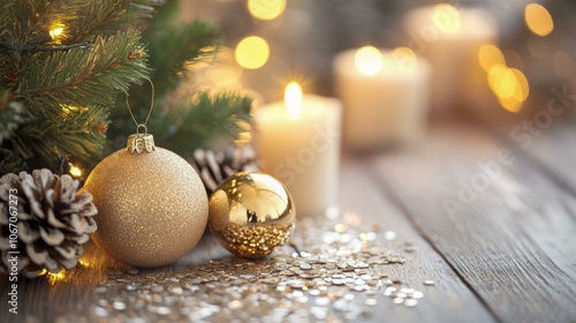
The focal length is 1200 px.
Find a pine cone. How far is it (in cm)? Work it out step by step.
Pixel: (222, 164)
Edges: (196, 170), (255, 157)
Size in the image = √((255 − 196)² + (170 − 157)²) = 60 px
Physical size ≈ 4.3 cm
Depth = focal length × physical size ÷ size in the image = 1200 × 4.3 ÷ 60 = 86.0 cm
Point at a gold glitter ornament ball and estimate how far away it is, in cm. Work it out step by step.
Pixel: (146, 204)
Edges: (128, 140), (168, 263)
Size in the image = √((168 − 128)² + (263 − 140)²) = 129 px
Physical size ≈ 8.1 cm
Depth = focal length × physical size ÷ size in the image = 1200 × 8.1 ÷ 129 = 75.3 cm
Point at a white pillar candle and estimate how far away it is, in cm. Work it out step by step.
Pixel: (302, 148)
Edges: (288, 84), (316, 215)
Size in the image = √((316 − 288)² + (215 − 84)²) = 134 px
Physical size ≈ 9.9 cm
Depth = focal length × physical size ÷ size in the image = 1200 × 9.9 ÷ 134 = 88.7 cm
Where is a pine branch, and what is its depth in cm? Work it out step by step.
Pixel: (83, 75)
Edges: (13, 98), (144, 53)
Size in the image = √((144 − 13)² + (98 − 53)²) = 139 px
Physical size ≈ 8.6 cm
Depth = focal length × physical size ÷ size in the image = 1200 × 8.6 ÷ 139 = 74.2 cm
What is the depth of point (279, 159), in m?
0.90
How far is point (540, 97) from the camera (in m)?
1.12
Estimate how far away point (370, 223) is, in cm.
87.4
